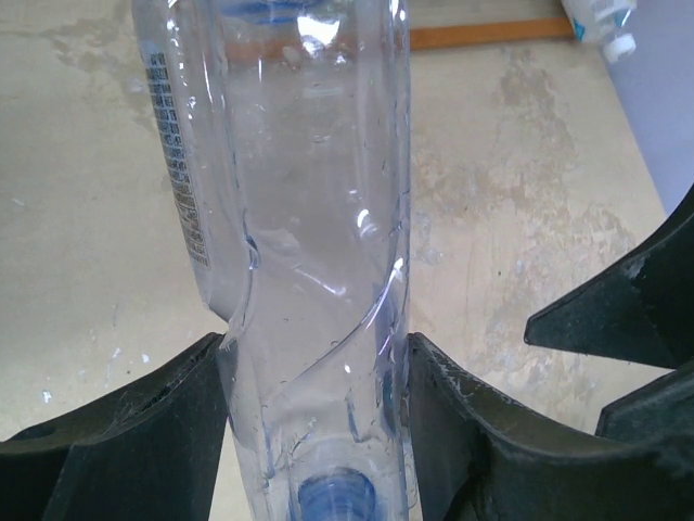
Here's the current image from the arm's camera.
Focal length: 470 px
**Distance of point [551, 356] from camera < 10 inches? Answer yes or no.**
No.

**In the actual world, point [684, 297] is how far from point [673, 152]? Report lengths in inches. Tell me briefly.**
The Euclidean distance from point [684, 297] to point [673, 152] measures 19.7 inches.

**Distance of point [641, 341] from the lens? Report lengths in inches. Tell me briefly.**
Point [641, 341] is at a depth of 8.1 inches.

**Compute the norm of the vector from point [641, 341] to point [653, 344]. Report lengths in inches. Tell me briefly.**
From point [641, 341] to point [653, 344] it is 0.2 inches.

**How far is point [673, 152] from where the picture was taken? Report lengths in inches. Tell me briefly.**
Point [673, 152] appears at a camera distance of 23.4 inches.

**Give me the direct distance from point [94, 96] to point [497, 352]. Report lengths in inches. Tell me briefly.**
distance from point [94, 96] to point [497, 352] is roughly 17.3 inches

